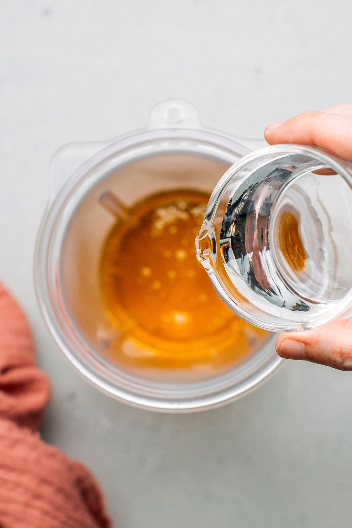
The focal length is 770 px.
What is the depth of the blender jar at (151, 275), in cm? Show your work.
Opposite edges: (164, 101), (164, 411)
True size ≈ 14.0 cm
Size in pixels = 411 − 101 = 310 px
Distance from the camera = focal length × true size ÷ size in pixels = 770 × 14.0 ÷ 310 = 34.8 cm
